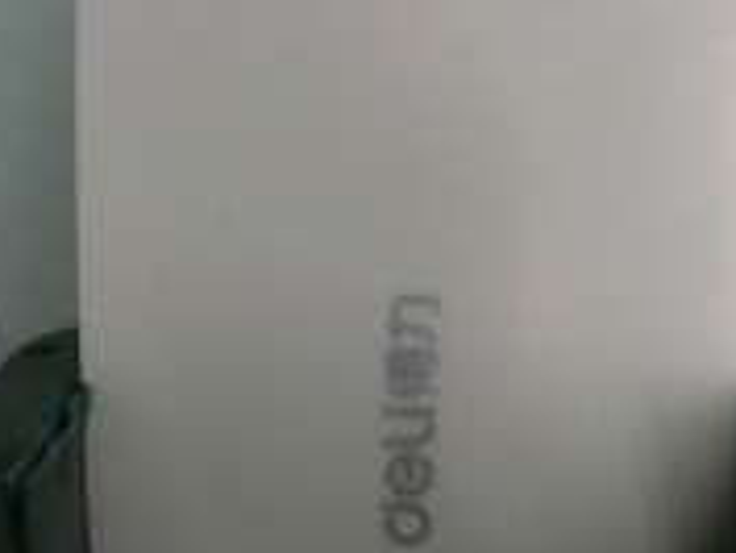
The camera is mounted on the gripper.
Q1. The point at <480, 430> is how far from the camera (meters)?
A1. Estimated at 0.084 meters.

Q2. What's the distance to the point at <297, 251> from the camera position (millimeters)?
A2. It's about 83 millimeters away.

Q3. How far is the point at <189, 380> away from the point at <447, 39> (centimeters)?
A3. Roughly 3.9 centimeters in a straight line.

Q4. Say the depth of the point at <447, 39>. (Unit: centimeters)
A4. 8.3 centimeters from the camera.

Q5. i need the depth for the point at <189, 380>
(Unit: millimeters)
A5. About 84 millimeters.

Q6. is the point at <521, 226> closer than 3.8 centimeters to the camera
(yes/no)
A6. No

